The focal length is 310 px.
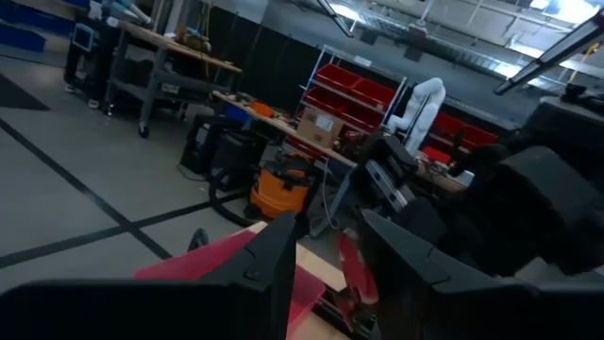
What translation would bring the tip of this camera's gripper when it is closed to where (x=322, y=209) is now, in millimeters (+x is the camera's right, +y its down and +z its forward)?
(179, 357, 3061)

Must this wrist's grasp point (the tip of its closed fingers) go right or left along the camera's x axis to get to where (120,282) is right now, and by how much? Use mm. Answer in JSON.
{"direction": "left", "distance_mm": 31}

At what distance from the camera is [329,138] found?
262.4cm

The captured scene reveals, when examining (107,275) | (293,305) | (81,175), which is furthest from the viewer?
(81,175)

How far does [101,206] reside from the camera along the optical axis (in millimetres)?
1900

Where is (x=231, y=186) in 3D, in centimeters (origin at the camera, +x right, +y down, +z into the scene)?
(-66.6, 12.6, 281.5)

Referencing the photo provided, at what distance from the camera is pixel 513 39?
3497mm

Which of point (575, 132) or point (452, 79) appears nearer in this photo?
point (575, 132)

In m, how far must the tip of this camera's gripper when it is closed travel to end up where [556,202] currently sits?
0.130

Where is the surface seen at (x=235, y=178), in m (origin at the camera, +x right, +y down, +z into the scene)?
(-0.622, 0.047, 2.776)

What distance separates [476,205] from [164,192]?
97.74 inches

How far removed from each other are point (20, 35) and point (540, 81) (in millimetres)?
6571

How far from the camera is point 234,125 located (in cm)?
308.5

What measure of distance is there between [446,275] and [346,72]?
149.67 inches

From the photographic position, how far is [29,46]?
3.913 meters

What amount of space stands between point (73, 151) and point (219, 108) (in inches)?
58.72

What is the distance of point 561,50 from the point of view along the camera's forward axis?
2548mm

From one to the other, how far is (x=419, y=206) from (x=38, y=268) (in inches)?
68.43

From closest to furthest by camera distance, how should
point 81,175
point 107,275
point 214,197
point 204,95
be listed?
point 107,275 → point 81,175 → point 214,197 → point 204,95

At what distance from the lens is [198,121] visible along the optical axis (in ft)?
9.455

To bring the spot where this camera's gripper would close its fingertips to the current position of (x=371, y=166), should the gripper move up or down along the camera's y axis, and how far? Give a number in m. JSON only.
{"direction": "up", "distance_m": 0.024}

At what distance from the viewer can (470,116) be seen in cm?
399.4

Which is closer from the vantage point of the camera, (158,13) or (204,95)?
(158,13)

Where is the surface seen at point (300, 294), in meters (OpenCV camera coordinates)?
(-0.006, 0.215, 0.541)

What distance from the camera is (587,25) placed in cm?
217.6

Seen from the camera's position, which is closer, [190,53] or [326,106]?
[190,53]

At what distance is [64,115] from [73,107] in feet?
1.061
